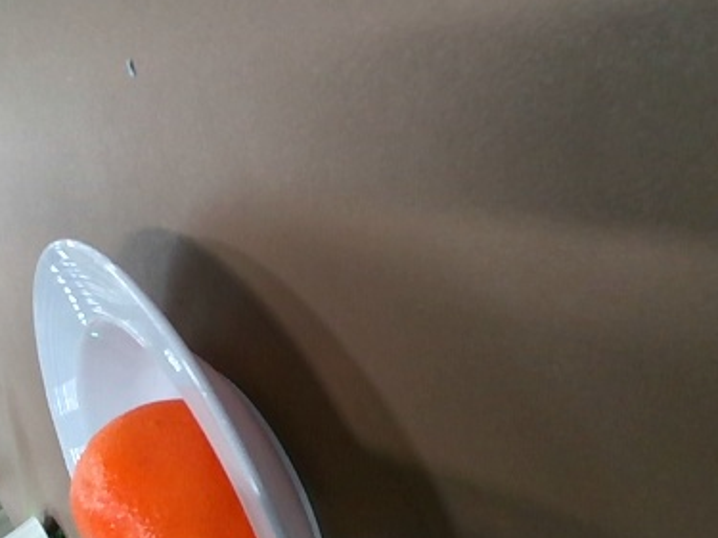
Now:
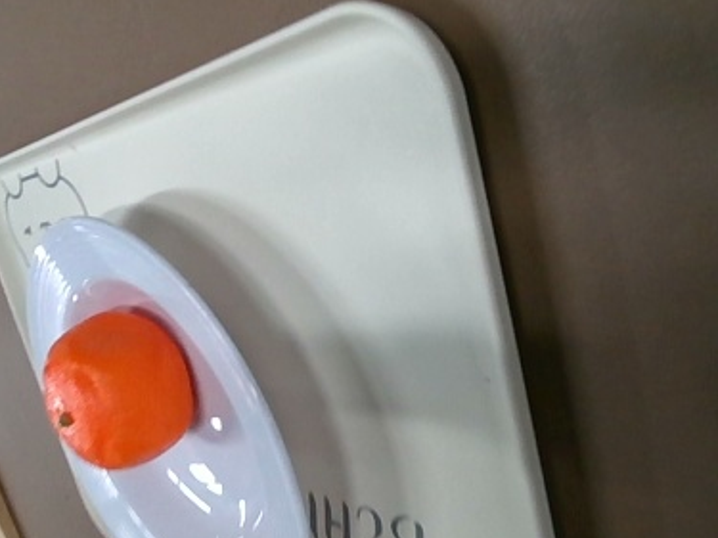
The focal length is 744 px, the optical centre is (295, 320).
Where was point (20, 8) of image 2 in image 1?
out of view
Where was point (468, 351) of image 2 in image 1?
out of view
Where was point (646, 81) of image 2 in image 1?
out of view
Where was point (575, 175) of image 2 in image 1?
out of view
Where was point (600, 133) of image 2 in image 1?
out of view
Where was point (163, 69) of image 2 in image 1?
out of view
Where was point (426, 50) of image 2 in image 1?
out of view
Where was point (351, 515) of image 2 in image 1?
out of view
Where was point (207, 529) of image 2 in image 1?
out of view
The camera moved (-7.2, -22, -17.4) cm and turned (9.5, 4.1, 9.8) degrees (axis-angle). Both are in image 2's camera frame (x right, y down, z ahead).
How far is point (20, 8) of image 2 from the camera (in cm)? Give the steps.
In image 1: out of view, so can't triangulate
Estimated depth ≈ 36.9 cm
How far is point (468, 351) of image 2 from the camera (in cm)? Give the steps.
In image 1: out of view, so can't triangulate
Estimated depth ≈ 23.1 cm
